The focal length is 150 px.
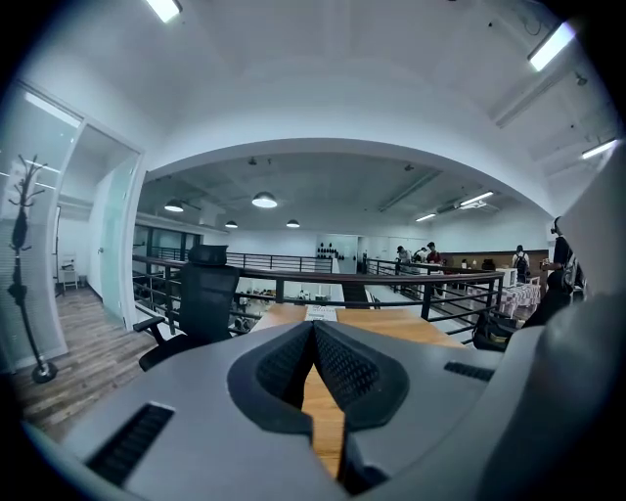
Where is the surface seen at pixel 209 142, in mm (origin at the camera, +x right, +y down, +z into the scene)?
(-1428, -1450, 1505)

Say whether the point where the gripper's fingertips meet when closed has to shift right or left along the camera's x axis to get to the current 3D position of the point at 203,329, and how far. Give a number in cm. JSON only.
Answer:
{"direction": "left", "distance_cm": 92.3}

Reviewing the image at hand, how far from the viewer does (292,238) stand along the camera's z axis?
8678 millimetres

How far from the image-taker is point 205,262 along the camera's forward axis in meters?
1.052

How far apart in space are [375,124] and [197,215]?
23.252 ft

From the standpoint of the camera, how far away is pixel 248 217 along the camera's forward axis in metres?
7.872

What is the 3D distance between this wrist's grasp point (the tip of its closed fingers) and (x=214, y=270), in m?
1.243

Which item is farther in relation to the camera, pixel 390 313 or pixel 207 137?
pixel 207 137

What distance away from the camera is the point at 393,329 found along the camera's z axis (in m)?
0.868

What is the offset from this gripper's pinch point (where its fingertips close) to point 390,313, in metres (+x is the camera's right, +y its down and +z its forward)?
(0.638, 0.501, 1.014)

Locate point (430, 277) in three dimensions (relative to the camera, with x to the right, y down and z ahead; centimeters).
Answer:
(114.2, 28.3, 122.9)

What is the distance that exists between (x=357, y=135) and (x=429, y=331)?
6.409 feet

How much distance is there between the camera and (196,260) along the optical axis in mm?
1045

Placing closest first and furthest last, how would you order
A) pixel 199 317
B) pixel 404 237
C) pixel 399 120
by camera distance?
pixel 199 317 → pixel 399 120 → pixel 404 237

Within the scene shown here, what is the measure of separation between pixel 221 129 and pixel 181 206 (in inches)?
175.45

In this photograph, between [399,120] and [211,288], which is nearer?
[211,288]

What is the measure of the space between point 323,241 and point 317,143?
24.445 feet

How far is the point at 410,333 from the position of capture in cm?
78.5

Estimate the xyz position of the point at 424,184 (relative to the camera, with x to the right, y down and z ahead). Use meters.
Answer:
(3.970, -2.343, 4.432)

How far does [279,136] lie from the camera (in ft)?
4.753

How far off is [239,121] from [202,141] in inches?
23.31

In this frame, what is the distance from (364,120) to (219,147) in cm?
183.7

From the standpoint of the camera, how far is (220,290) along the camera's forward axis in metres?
1.013

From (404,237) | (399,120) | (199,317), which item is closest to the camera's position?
(199,317)

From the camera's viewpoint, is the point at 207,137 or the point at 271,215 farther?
the point at 271,215

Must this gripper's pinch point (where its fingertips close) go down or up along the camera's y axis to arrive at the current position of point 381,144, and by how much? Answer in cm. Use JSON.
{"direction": "up", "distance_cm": 125.1}

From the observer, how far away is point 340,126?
1418 millimetres
